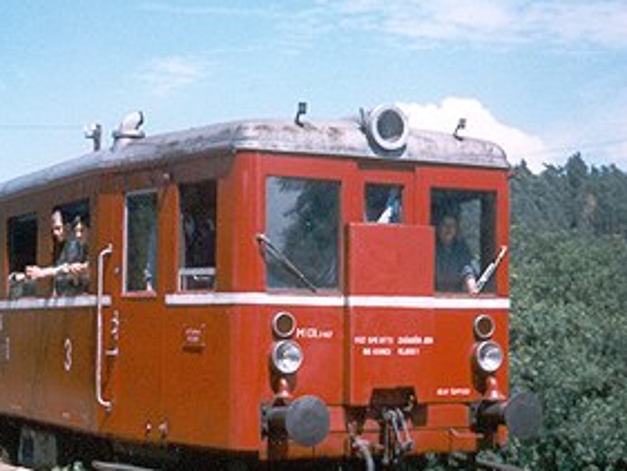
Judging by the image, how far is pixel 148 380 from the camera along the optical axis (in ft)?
28.6

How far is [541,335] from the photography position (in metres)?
12.7

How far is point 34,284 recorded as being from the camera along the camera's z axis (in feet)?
35.9

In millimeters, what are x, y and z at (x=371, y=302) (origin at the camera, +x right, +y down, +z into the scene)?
(411, 479, 8226)

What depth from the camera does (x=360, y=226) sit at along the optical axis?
8.29 m

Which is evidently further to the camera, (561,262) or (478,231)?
(561,262)

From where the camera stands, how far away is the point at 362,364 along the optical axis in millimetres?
8174

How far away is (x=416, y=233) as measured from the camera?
854cm

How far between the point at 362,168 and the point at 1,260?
16.4 feet

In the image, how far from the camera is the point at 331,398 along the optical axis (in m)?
8.06

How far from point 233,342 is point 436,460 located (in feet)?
11.0

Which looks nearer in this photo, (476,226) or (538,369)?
(476,226)

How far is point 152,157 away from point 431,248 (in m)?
2.25

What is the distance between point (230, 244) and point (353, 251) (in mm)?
890

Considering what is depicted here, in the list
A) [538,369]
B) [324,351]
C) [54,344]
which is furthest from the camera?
[538,369]

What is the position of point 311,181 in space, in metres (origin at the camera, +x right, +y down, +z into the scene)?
(-0.02, -0.38, 8.27)

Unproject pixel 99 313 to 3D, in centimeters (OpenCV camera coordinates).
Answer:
(-177, 64, 934)

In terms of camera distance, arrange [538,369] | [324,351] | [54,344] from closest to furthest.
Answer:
[324,351]
[54,344]
[538,369]

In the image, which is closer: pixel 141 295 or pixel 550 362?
pixel 141 295

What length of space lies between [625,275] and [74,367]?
290 inches

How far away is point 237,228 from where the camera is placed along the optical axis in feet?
26.2

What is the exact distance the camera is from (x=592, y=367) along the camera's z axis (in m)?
12.0

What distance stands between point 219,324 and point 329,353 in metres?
0.80
